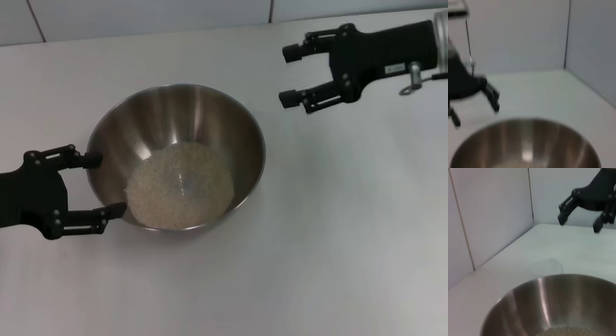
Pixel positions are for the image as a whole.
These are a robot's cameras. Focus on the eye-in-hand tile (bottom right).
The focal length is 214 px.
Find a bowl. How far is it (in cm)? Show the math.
Location: (571, 302)
Edges: (569, 274), (569, 326)
Size in the image = 326 - 274 = 52 px
Actual size ≈ 9.1 cm
Distance from the camera = focal length × actual size / size in the image = 214 × 9.1 / 52 = 37.4 cm
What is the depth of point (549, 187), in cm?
82.9
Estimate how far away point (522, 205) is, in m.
0.79
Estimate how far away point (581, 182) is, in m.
0.80
